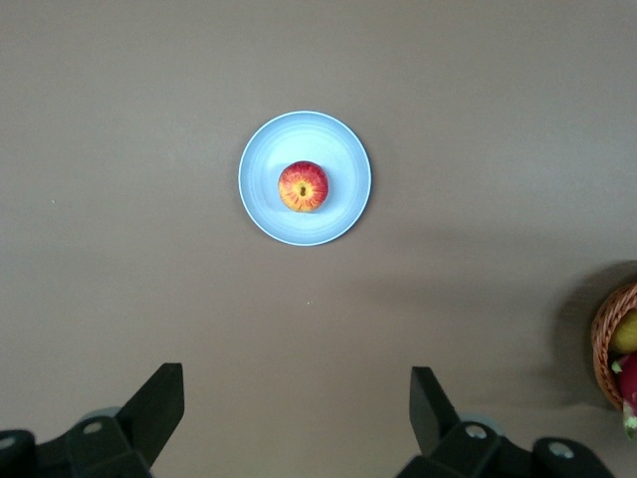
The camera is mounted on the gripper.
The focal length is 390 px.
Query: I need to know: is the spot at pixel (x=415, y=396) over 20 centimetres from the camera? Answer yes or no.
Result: no
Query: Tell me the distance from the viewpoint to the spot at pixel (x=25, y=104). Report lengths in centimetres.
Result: roughly 61.0 centimetres
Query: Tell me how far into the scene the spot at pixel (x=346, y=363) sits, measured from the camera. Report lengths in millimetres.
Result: roughly 639 millimetres
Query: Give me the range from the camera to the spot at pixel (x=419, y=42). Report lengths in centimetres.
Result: roughly 55.7 centimetres
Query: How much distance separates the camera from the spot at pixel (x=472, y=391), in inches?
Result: roughly 24.8 inches
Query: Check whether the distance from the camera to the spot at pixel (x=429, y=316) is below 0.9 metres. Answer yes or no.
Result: yes
